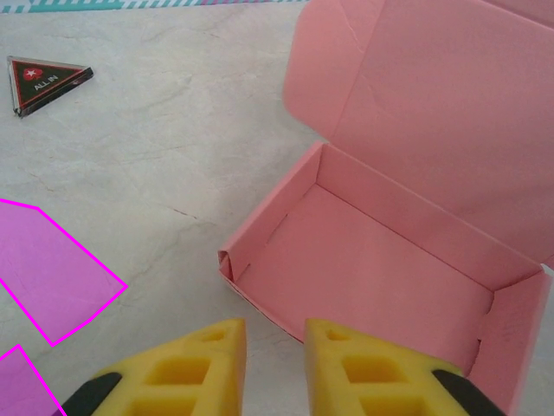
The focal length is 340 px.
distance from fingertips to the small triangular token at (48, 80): 29.7 cm
